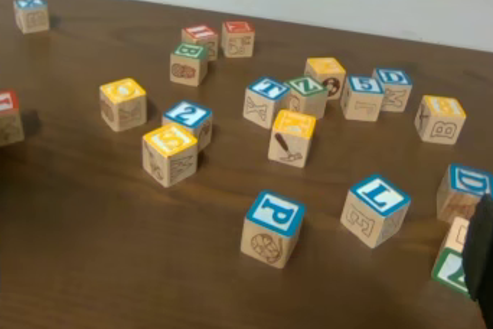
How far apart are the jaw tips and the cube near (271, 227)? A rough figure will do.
I estimate 19 centimetres.

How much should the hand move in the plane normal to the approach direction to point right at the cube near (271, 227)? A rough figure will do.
Move 3 centimetres to the right and 11 centimetres down.

